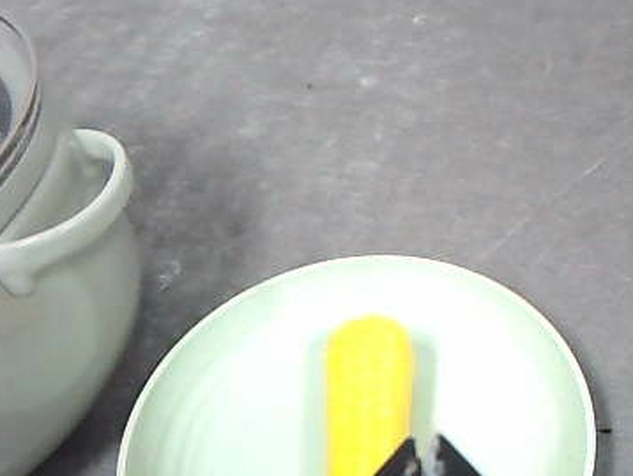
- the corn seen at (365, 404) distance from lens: 326 mm
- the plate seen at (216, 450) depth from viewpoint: 364 mm
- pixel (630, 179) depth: 451 mm
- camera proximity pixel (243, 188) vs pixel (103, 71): pixel (243, 188)
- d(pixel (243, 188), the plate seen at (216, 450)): 190 mm
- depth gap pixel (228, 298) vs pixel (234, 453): 79 mm
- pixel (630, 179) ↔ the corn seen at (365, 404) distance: 230 mm
